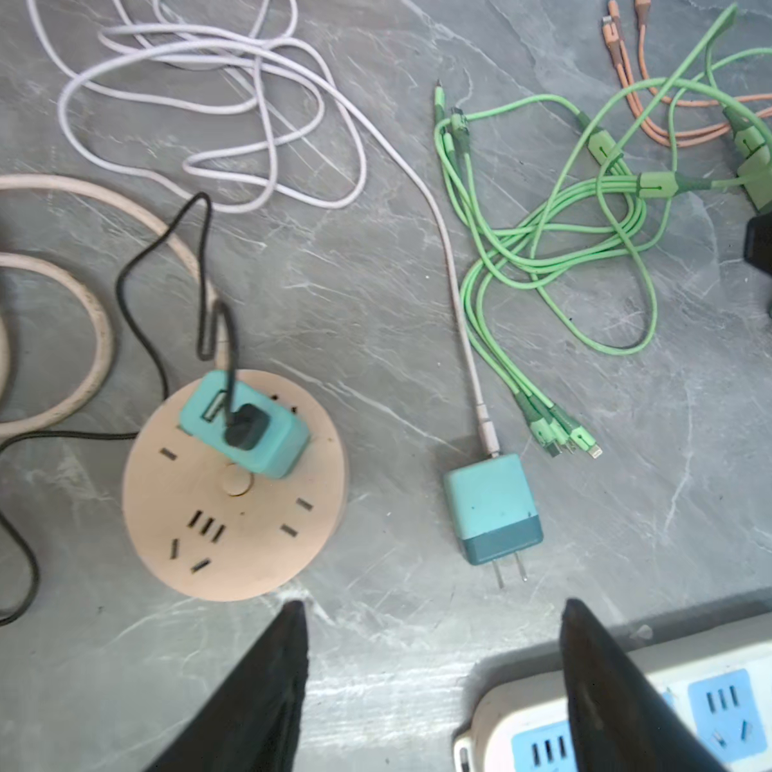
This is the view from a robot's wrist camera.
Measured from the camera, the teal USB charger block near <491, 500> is 21.9 centimeters away.
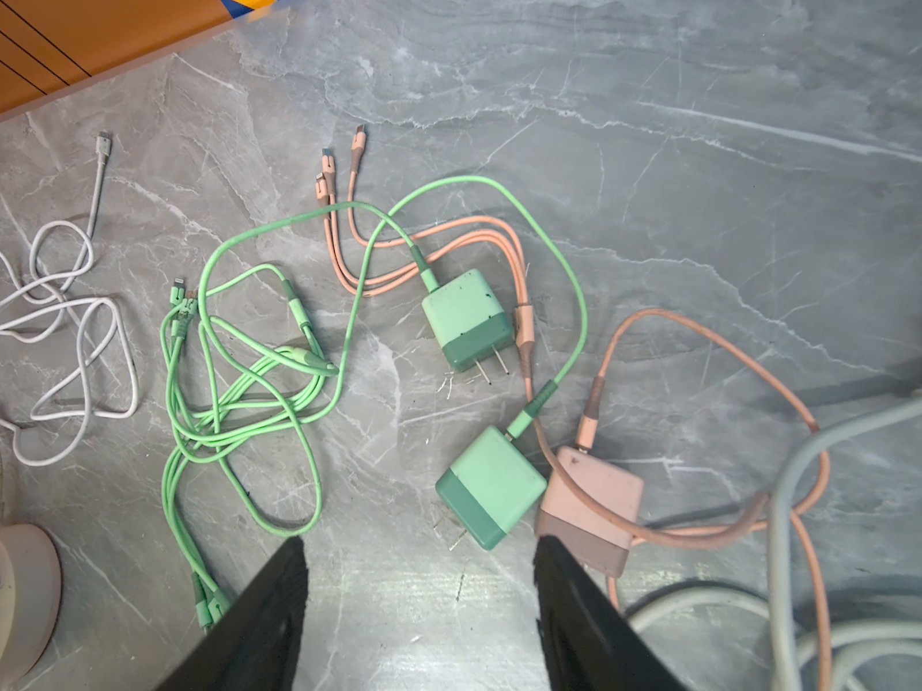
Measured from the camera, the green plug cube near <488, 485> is 20.0 centimeters away.
